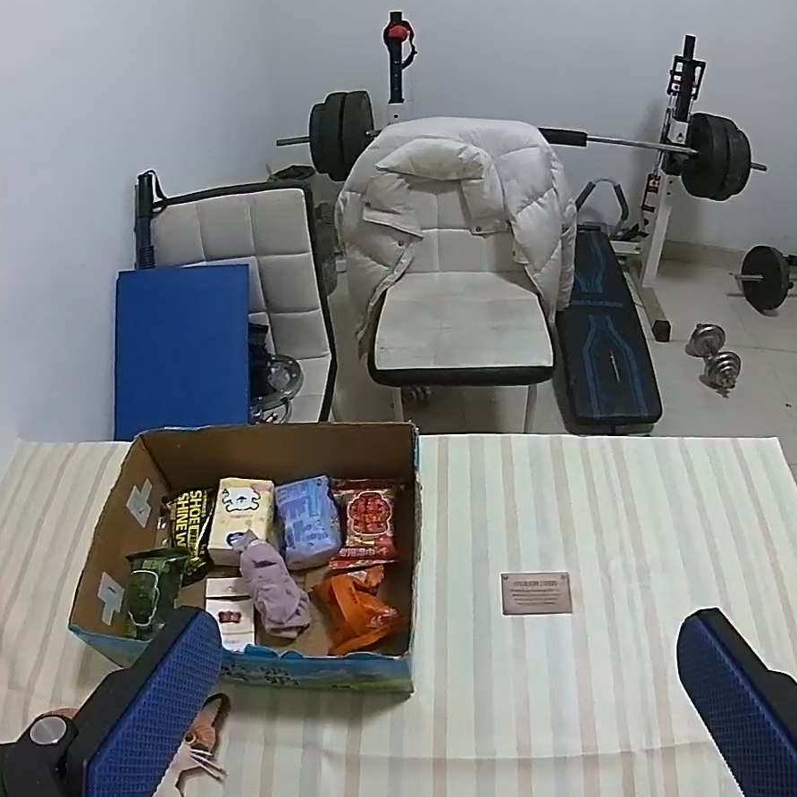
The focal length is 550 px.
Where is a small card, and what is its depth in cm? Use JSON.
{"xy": [539, 592], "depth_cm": 57.4}
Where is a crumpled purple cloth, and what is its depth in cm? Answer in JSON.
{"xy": [272, 585], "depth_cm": 51.1}
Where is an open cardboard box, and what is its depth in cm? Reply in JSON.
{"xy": [103, 526], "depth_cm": 49.8}
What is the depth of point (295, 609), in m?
0.515
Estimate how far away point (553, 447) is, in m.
0.699
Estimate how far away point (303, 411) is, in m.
1.164
